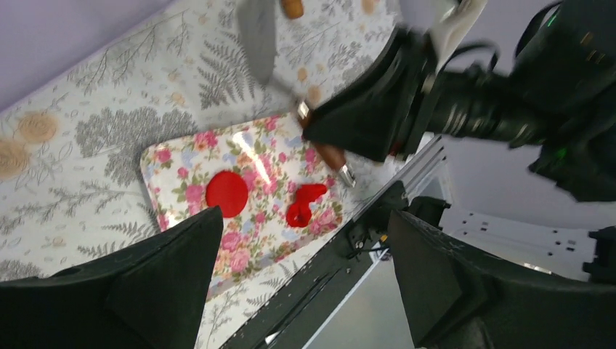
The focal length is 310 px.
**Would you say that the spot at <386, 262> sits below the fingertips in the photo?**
yep

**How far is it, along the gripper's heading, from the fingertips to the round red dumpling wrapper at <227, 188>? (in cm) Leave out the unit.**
18.3

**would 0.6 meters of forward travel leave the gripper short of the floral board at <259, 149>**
nope

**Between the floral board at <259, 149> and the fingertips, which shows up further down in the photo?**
the fingertips

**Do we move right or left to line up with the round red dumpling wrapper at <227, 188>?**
left

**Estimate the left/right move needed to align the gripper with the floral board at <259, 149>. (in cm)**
left 7.2

